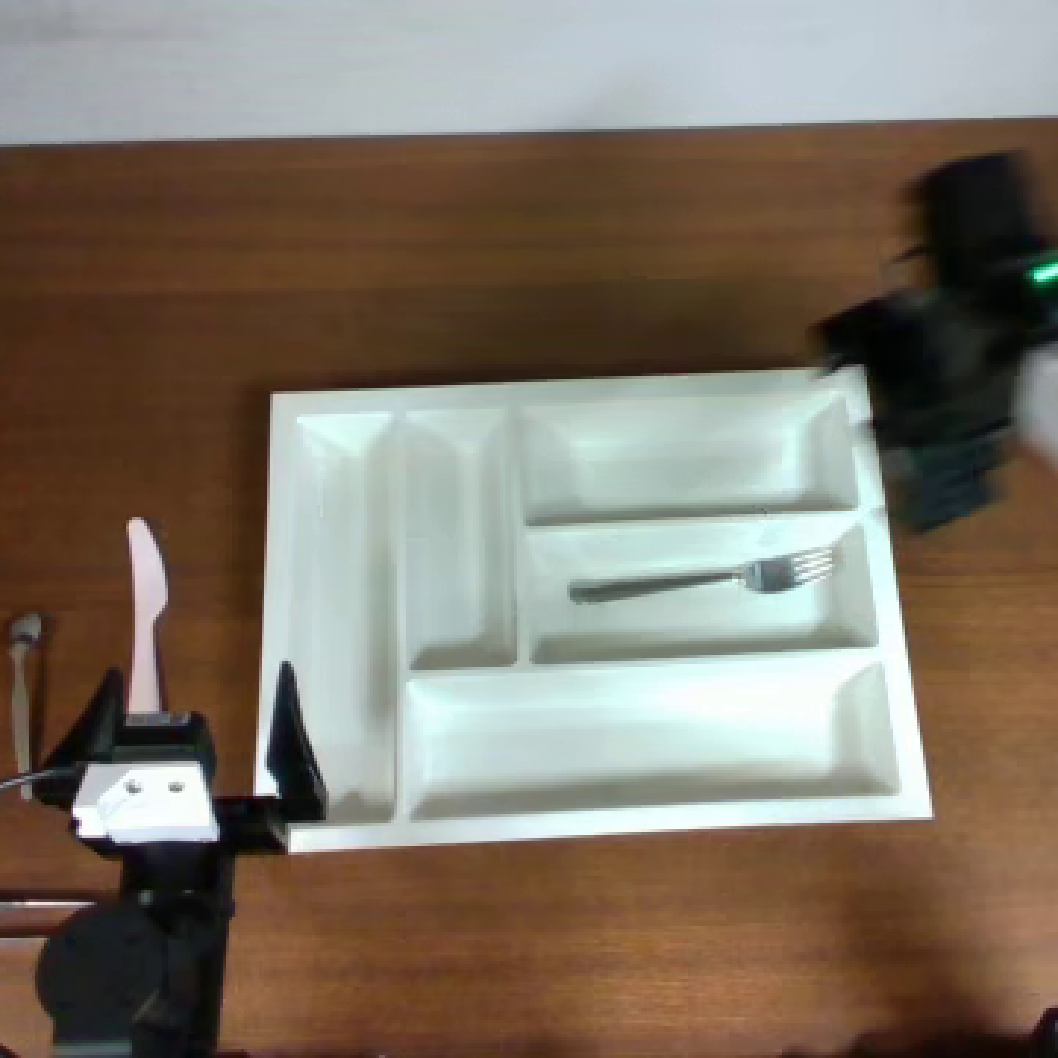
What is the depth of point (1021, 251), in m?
0.66
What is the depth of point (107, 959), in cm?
59.4
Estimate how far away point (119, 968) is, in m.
0.59
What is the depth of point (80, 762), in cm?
71.2
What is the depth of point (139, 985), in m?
0.59
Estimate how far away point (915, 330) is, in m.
0.78
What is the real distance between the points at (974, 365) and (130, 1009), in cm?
47.4
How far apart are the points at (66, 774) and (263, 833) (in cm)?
10.6
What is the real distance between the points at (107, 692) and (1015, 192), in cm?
55.1
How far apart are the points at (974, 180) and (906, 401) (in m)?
0.13
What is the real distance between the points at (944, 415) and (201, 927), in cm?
46.7
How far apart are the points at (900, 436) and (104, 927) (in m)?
0.48
